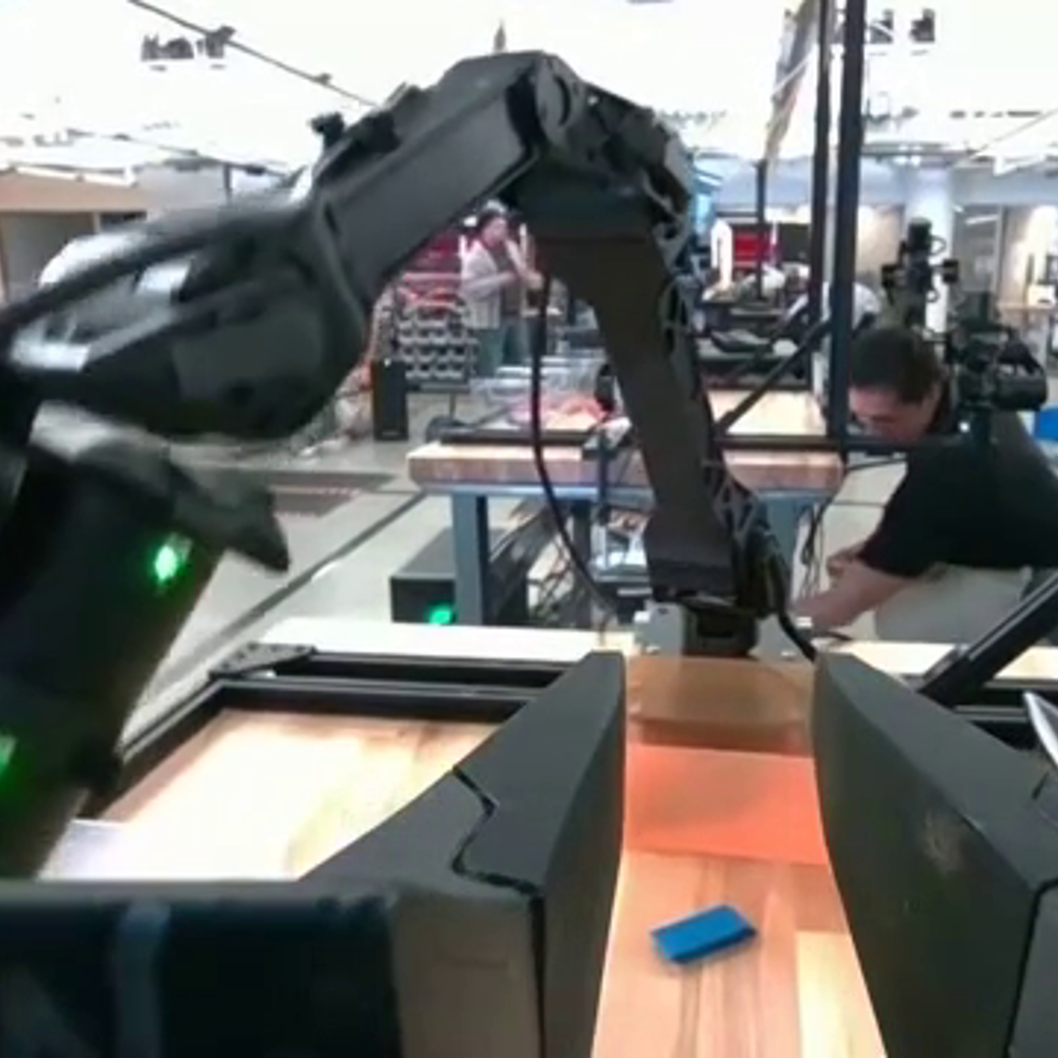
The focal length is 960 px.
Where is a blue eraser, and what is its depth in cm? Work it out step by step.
Pixel: (715, 930)
Edge pixels: (663, 949), (744, 920)
Size in the image = sqrt((744 - 663)**2 + (949 - 920)**2) = 86 px
Real size ~ 4.3 cm
Distance from the camera = focal length * real size / size in the image = 960 * 4.3 / 86 = 48.0 cm
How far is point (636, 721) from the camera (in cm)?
64.5
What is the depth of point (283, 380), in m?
0.256
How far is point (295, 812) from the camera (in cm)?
57.5
